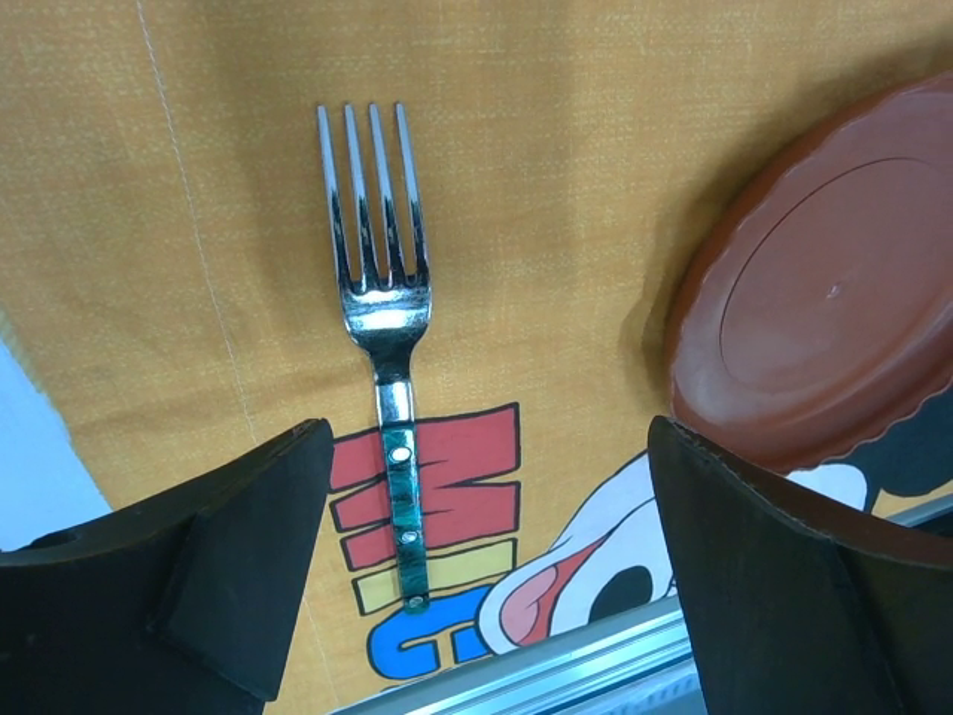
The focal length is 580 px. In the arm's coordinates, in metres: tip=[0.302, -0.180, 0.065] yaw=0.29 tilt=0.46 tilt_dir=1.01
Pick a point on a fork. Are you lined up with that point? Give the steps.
Fork: at (384, 312)
Where the gripper would land: (437, 345)
Offset right in the image ≈ -0.017 m
Offset up in the image ≈ 0.020 m
Image right, in the arm's axes = (cos(yaw), sin(yaw)) = (cos(0.29), sin(0.29)) = (0.958, 0.286)
Image up, in the arm's axes = (-sin(yaw), cos(yaw)) = (-0.286, 0.958)
Move = offset right × image right + offset up × image up = -0.017 × (0.958, 0.286) + 0.020 × (-0.286, 0.958) = (-0.022, 0.014) m
New position = tip + move = (0.302, -0.180) + (-0.022, 0.014) = (0.280, -0.166) m
Length of the move = √((-0.022)² + 0.014²) = 0.026 m
Lined up (within 0.02 m)? 0.026 ≥ 0.02, so no
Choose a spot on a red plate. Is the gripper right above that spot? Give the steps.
Red plate: at (809, 338)
Where the gripper would land: (437, 345)
Offset right in the image ≈ 0.162 m
Offset up in the image ≈ -0.032 m
Image right, in the arm's axes = (cos(yaw), sin(yaw)) = (cos(0.29), sin(0.29)) = (0.958, 0.286)
Image up, in the arm's axes = (-sin(yaw), cos(yaw)) = (-0.286, 0.958)
Move = offset right × image right + offset up × image up = 0.162 × (0.958, 0.286) + (-0.032) × (-0.286, 0.958) = (0.164, 0.016) m
New position = tip + move = (0.302, -0.180) + (0.164, 0.016) = (0.466, -0.164) m
Length of the move = √(0.164² + 0.016²) = 0.165 m
Lined up (within 0.02 m)? 0.165 ≥ 0.02, so no
